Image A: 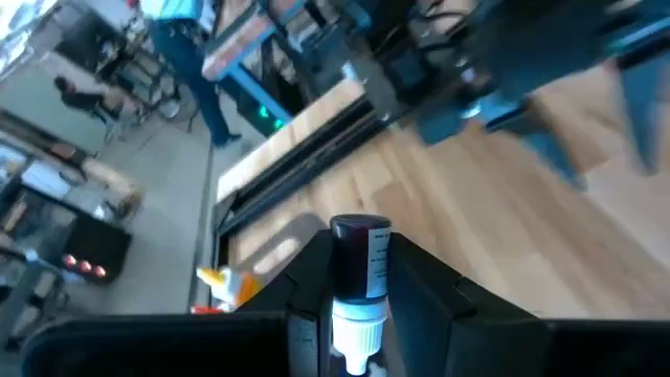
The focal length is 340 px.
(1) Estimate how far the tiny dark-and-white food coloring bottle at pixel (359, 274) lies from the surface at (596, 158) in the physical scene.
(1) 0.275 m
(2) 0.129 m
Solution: (1) 0.275 m
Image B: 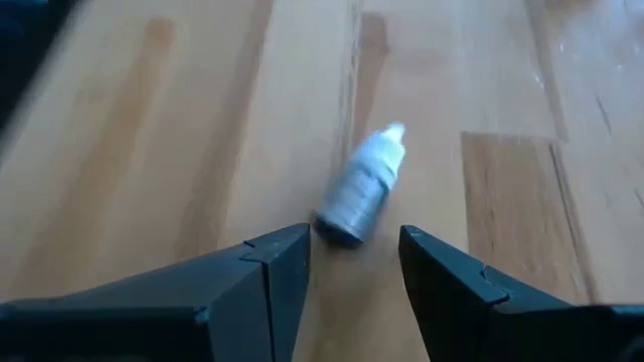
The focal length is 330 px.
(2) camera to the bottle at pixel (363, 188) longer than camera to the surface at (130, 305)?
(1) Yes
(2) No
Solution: (1) Yes
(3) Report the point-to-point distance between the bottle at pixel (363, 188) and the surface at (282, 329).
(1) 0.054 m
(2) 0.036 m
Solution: (1) 0.054 m
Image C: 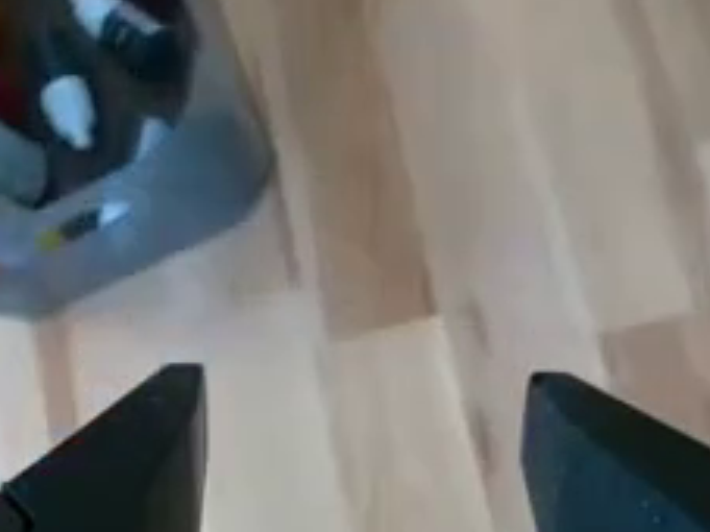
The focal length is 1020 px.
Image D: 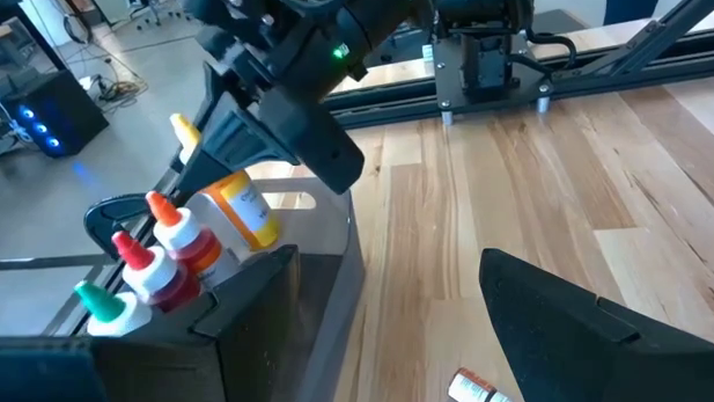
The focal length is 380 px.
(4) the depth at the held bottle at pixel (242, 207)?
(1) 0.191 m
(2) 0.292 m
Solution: (2) 0.292 m
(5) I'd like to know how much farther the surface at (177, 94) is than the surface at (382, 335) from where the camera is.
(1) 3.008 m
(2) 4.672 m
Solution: (1) 3.008 m
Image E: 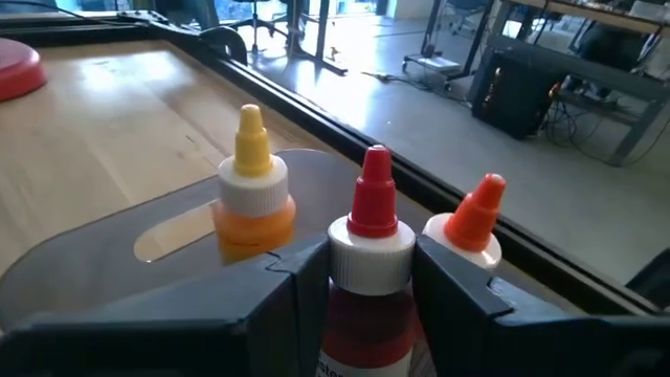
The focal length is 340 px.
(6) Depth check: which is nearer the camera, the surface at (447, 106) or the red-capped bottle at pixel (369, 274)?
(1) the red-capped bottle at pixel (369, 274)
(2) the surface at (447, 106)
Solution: (1) the red-capped bottle at pixel (369, 274)
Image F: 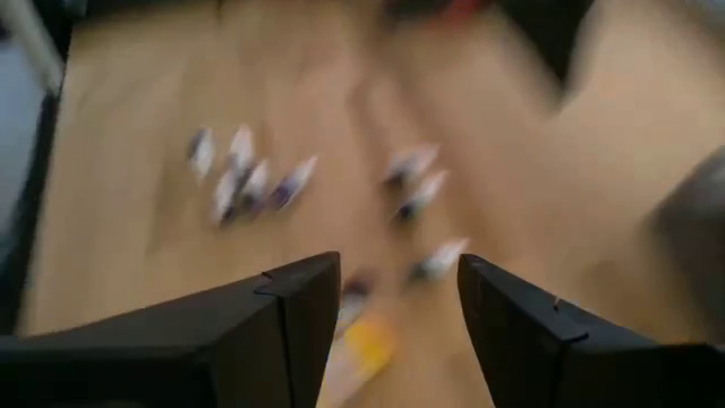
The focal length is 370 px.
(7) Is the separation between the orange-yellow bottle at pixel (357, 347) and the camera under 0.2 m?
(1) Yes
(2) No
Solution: (2) No
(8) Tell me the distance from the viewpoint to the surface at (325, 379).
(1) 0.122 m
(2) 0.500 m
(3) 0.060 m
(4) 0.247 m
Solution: (4) 0.247 m
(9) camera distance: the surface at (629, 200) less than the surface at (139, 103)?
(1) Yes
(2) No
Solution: (1) Yes
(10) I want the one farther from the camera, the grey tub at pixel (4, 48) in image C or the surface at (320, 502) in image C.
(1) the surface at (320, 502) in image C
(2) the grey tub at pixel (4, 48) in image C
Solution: (2) the grey tub at pixel (4, 48) in image C
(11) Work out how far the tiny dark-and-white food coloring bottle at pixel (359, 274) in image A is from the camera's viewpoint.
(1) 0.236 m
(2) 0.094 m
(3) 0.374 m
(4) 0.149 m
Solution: (2) 0.094 m
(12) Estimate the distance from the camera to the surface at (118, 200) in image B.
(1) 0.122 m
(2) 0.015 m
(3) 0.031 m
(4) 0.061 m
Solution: (1) 0.122 m
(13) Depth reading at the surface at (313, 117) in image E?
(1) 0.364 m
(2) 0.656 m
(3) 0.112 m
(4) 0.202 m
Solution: (1) 0.364 m
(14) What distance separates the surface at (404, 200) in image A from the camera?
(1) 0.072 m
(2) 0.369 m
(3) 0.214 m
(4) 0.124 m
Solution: (2) 0.369 m
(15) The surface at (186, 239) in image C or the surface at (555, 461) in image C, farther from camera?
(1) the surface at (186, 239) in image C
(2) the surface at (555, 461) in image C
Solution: (1) the surface at (186, 239) in image C
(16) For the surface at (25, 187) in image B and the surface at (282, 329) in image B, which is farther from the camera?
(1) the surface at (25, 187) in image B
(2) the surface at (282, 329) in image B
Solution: (1) the surface at (25, 187) in image B
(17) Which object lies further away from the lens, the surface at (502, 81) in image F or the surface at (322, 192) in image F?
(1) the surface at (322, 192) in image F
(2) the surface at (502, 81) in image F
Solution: (2) the surface at (502, 81) in image F
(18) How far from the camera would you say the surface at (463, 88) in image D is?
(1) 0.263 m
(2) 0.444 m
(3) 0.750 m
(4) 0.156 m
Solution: (2) 0.444 m
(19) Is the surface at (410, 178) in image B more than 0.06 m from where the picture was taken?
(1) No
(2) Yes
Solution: (2) Yes
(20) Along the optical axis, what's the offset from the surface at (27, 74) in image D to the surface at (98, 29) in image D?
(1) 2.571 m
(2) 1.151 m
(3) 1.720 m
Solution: (3) 1.720 m
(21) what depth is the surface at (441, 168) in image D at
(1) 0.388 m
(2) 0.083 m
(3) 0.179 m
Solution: (1) 0.388 m
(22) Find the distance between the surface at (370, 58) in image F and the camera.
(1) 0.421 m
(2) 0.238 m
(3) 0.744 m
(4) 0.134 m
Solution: (1) 0.421 m
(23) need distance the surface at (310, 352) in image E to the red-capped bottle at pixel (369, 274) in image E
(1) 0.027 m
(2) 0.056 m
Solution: (1) 0.027 m
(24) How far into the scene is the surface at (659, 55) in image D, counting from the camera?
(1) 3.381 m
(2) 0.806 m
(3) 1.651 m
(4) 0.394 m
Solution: (4) 0.394 m
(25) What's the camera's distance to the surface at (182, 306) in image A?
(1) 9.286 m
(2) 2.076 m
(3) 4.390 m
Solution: (2) 2.076 m
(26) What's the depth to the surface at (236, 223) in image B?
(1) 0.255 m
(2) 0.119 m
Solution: (2) 0.119 m
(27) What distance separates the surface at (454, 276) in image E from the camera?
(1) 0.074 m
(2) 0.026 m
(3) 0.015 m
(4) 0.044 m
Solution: (1) 0.074 m
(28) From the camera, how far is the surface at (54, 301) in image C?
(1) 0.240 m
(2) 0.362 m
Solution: (2) 0.362 m
